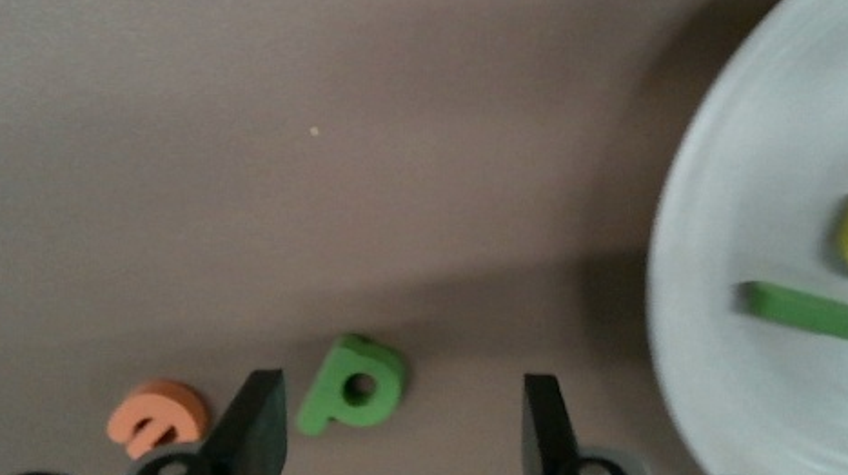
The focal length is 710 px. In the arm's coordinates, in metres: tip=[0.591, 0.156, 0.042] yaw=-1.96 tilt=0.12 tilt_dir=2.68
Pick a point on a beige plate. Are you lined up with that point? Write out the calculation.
Beige plate: at (690, 260)
Spot straight below the gripper: (416, 322)
Gap right in the picture ≈ 0.076 m
Gap up in the picture ≈ 0.024 m
Picture right, in the arm's axes = (cos(yaw), sin(yaw)) = (cos(-1.96), sin(-1.96)) = (-0.379, -0.925)
Picture up, in the arm's axes = (-sin(yaw), cos(yaw)) = (0.925, -0.379)
Move = gap right × picture right + gap up × picture up = 0.076 × (-0.379, -0.925) + 0.024 × (0.925, -0.379) = (-0.007, -0.079) m
Goal = tip + move = (0.591, 0.156) + (-0.007, -0.079) = (0.584, 0.077) m
Distance to move = √((-0.007)² + (-0.079)²) = 0.079 m
Lined up (within 0.02 m)? 0.079 ≥ 0.02, so no
